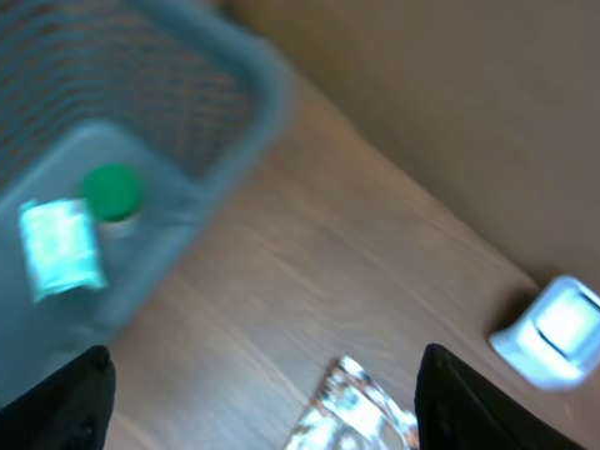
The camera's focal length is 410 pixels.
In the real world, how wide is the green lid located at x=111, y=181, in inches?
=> 2.6 in
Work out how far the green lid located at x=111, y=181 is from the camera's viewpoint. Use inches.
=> 18.2 in
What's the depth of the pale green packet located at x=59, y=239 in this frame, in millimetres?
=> 489 mm
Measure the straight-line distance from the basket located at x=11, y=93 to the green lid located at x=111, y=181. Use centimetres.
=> 14.1 cm
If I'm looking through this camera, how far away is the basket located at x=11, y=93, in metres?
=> 0.439 m
